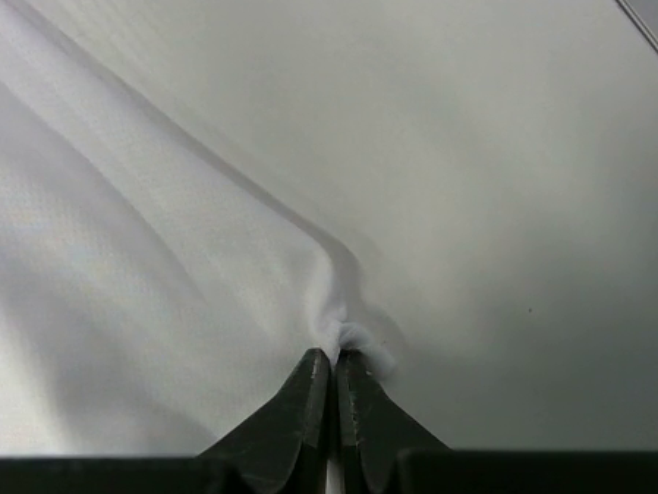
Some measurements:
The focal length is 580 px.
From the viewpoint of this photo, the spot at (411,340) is 153 mm away.
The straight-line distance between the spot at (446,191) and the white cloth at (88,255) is 94 mm.
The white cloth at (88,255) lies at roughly 145 mm from the camera.
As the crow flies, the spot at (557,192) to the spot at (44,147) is 135 mm.
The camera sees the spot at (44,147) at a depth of 146 mm.
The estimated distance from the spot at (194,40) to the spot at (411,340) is 96 mm.
